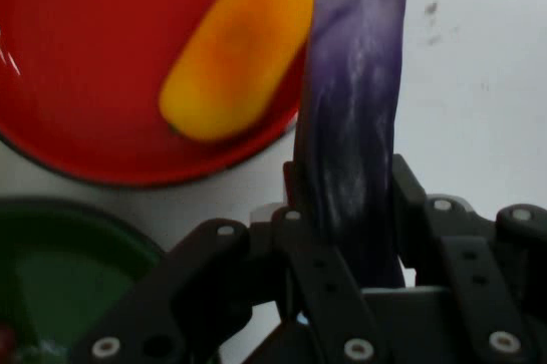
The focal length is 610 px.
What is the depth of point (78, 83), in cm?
35.2
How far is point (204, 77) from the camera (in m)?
0.313
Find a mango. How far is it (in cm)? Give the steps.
Position in the image: (222, 82)
Opposite edges: (201, 22), (285, 70)
Size in the image = √((285 - 201)² + (70 - 22)²) = 97 px
Actual size ≈ 5.3 cm
Depth = focal length · actual size / size in the image = 610 · 5.3 / 97 = 33.3 cm
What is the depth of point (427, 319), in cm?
10.8
